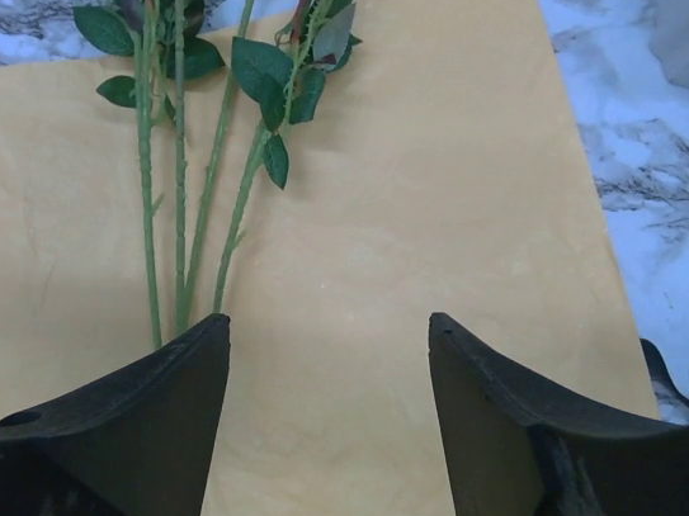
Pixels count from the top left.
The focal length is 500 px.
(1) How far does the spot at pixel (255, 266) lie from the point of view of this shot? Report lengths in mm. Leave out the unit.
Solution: 308
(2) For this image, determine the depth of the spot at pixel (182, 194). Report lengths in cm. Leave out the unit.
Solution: 30.5
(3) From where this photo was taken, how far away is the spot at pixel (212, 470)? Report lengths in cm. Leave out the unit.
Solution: 30.0
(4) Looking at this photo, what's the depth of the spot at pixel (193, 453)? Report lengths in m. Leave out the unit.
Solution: 0.114
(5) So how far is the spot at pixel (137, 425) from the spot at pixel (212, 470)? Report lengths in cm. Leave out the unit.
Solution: 24.1
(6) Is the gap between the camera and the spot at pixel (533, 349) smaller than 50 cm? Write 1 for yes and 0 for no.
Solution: 1
